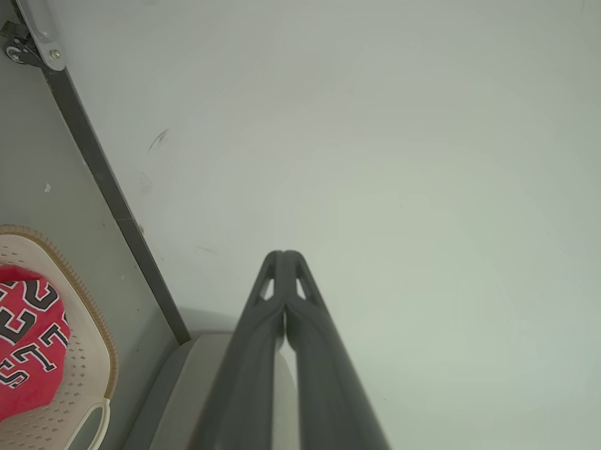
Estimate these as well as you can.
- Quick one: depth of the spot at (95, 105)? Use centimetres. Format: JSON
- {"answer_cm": 52.3}
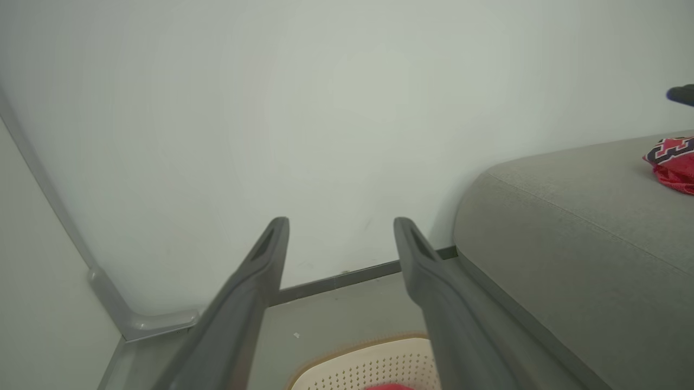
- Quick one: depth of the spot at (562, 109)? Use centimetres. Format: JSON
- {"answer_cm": 70.0}
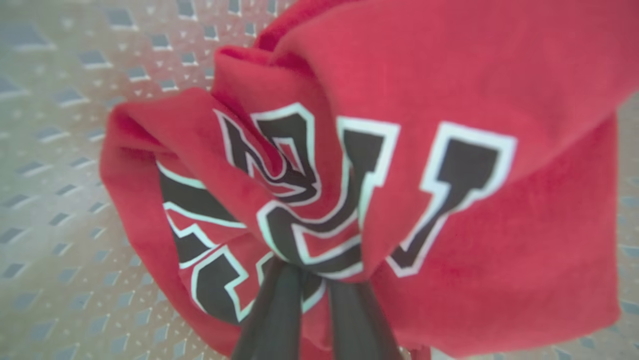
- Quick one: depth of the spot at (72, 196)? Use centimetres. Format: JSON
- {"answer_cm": 10.9}
